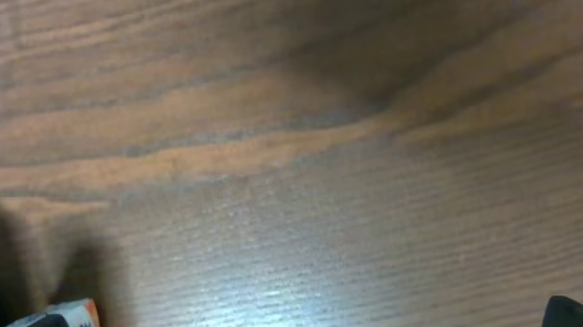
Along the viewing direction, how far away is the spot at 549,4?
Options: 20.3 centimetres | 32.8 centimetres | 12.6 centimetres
20.3 centimetres
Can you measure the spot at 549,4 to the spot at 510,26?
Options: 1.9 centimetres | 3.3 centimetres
1.9 centimetres
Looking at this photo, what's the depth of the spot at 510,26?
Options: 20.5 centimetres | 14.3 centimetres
20.5 centimetres
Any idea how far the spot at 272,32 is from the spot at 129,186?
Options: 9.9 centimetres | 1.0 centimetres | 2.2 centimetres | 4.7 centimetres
9.9 centimetres
